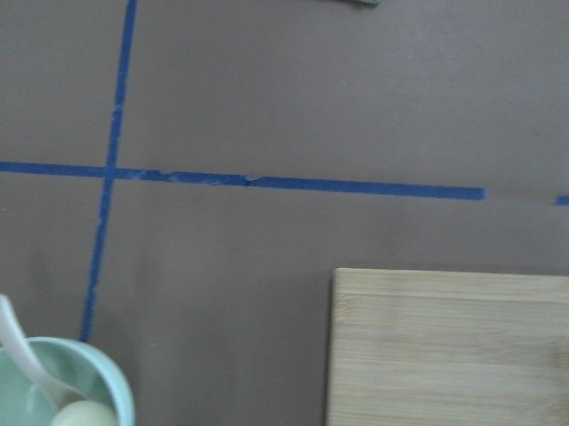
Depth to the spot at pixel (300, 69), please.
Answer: Approx. 14.4 inches
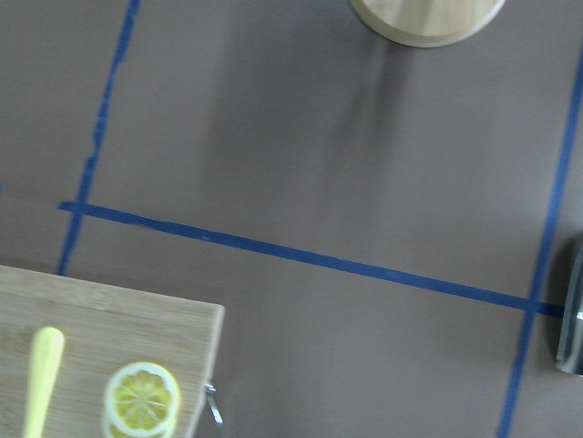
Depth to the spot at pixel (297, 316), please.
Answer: Approx. 14.3 inches
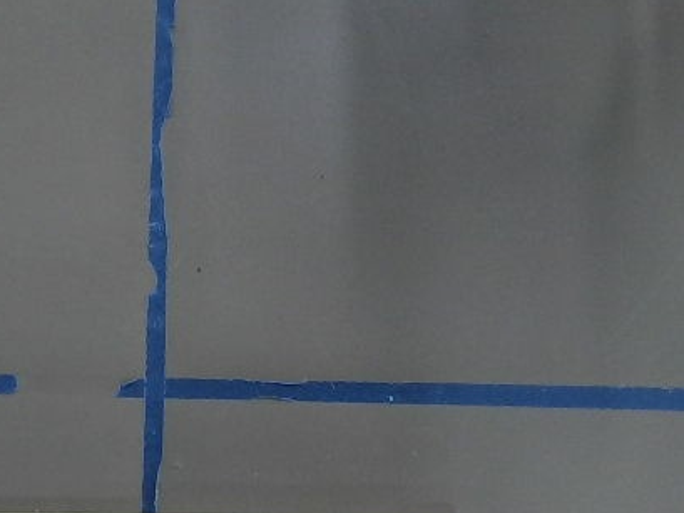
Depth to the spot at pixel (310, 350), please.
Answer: Approx. 14.2 inches
